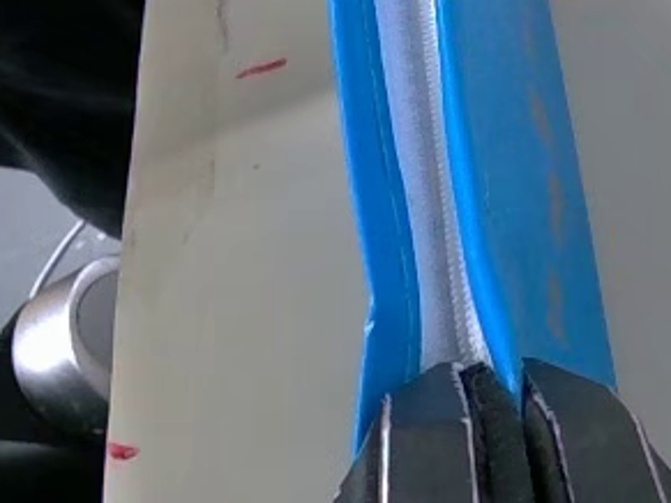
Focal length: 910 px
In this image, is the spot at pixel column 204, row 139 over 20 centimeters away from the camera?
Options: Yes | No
Yes
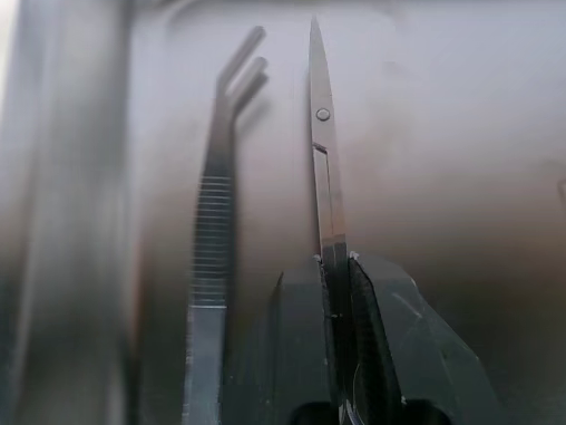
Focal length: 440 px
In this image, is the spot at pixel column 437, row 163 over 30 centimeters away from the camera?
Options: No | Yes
No
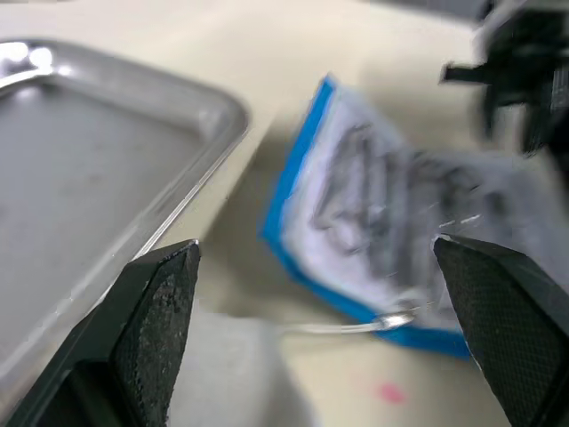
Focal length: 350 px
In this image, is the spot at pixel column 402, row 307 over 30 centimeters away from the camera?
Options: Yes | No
No
